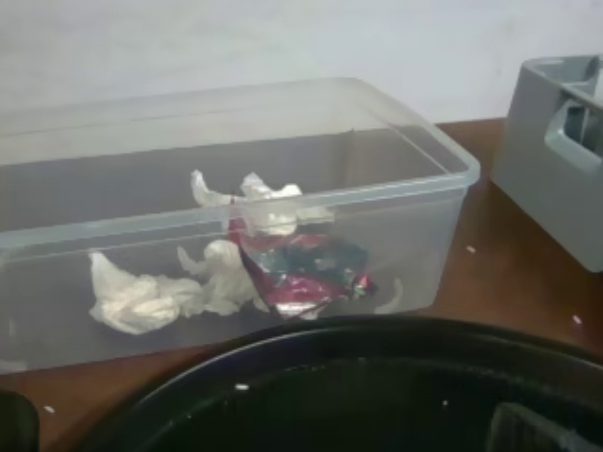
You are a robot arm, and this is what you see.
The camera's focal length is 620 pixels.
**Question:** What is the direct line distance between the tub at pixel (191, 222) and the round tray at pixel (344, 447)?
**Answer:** 13.2cm

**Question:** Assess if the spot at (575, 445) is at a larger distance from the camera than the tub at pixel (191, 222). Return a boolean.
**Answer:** false

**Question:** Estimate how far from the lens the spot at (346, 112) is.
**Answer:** 48.7cm

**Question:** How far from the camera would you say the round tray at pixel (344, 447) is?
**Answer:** 30.3cm

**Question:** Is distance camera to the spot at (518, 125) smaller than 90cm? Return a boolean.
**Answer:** true

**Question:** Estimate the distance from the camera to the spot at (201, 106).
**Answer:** 45.1cm

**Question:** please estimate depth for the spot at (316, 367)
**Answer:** 34.7cm

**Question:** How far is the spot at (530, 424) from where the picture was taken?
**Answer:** 9.2cm

